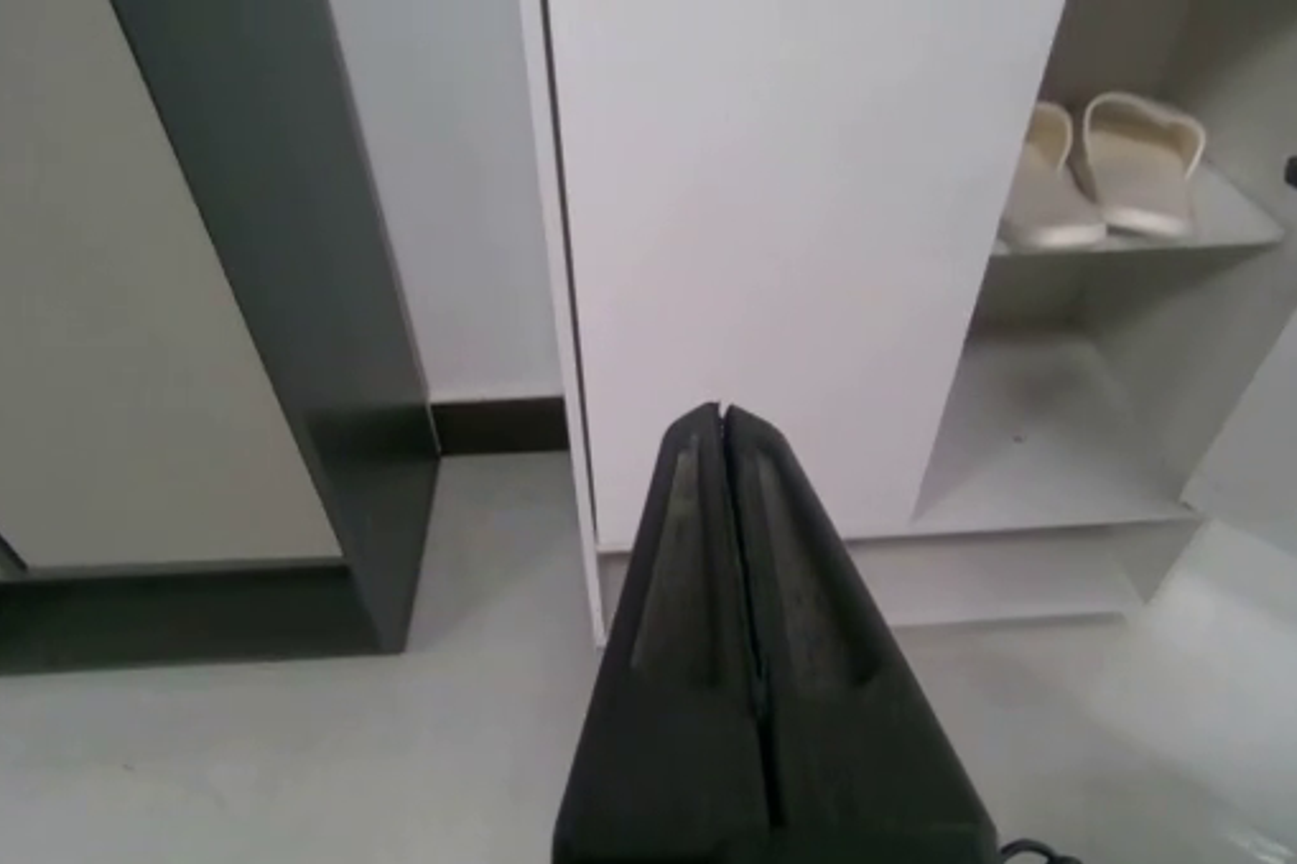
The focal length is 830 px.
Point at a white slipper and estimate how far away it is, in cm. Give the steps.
Position in the image: (1135, 156)
Edges: (1073, 154), (1192, 172)
Apparent span = sqrt((1192 - 1073)^2 + (172 - 154)^2) = 120 px
Physical span ≈ 9.1 cm
Depth = focal length * physical span / apparent span = 830 * 9.1 / 120 = 62.9 cm
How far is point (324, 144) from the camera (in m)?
0.656
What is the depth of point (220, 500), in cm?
63.3
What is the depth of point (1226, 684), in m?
0.782
